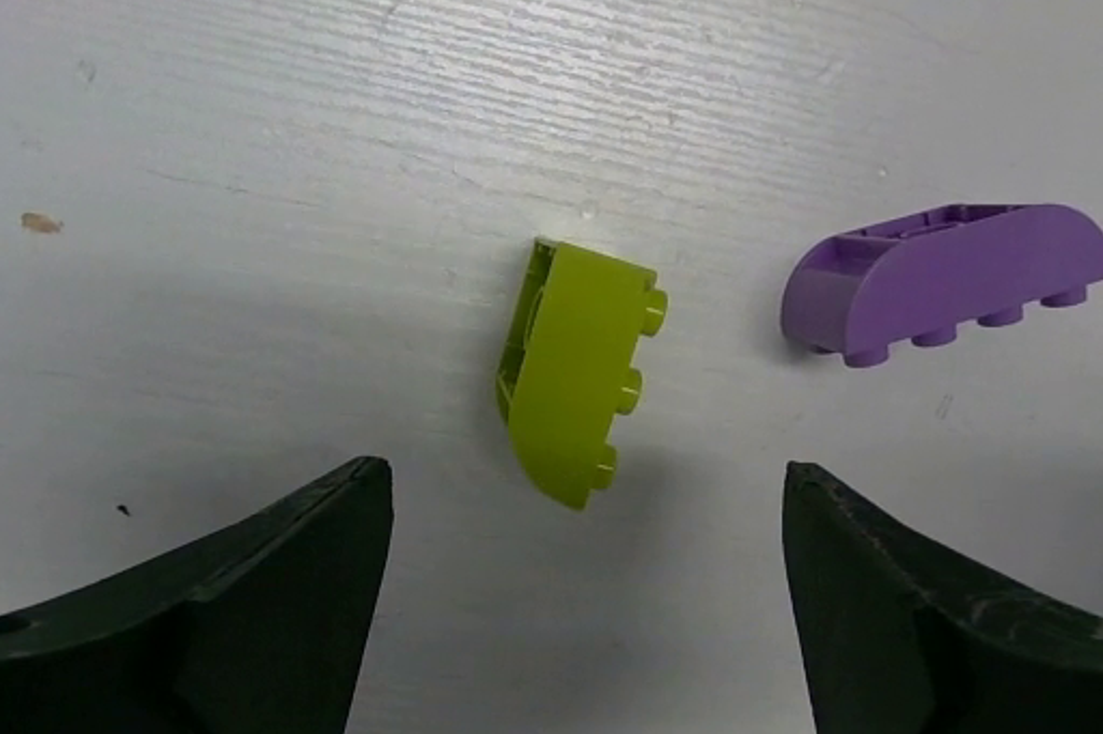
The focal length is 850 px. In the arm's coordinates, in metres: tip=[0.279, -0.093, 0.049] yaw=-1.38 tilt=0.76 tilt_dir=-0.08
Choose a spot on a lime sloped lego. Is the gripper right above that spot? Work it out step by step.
Lime sloped lego: at (576, 371)
Spot straight below the gripper: (572, 466)
Gap right in the image ≈ 0.001 m
Gap up in the image ≈ 0.018 m
Image right, in the arm's axes = (cos(yaw), sin(yaw)) = (cos(-1.38), sin(-1.38)) = (0.190, -0.982)
Image up, in the arm's axes = (-sin(yaw), cos(yaw)) = (0.982, 0.190)
Move = gap right × image right + gap up × image up = 0.001 × (0.190, -0.982) + 0.018 × (0.982, 0.190) = (0.018, 0.002) m
Goal = tip + move = (0.279, -0.093) + (0.018, 0.002) = (0.297, -0.091) m
Length of the move = √(0.018² + 0.002²) = 0.018 m
Lined up (within 0.02 m)? 0.018 < 0.02, so yes
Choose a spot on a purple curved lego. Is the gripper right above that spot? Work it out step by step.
Purple curved lego: at (948, 276)
Spot straight below the gripper: (572, 466)
Gap right in the image ≈ 0.076 m
Gap up in the image ≈ 0.034 m
Image right, in the arm's axes = (cos(yaw), sin(yaw)) = (cos(-1.38), sin(-1.38)) = (0.190, -0.982)
Image up, in the arm's axes = (-sin(yaw), cos(yaw)) = (0.982, 0.190)
Move = gap right × image right + gap up × image up = 0.076 × (0.190, -0.982) + 0.034 × (0.982, 0.190) = (0.048, -0.068) m
Goal = tip + move = (0.279, -0.093) + (0.048, -0.068) = (0.327, -0.161) m
Length of the move = √(0.048² + (-0.068)²) = 0.083 m
Lined up (within 0.02 m)? 0.083 ≥ 0.02, so no
